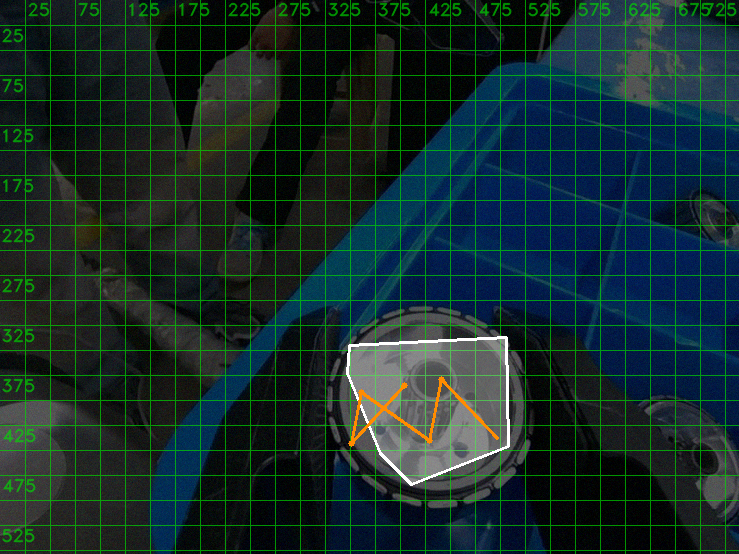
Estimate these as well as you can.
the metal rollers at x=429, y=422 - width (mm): 35
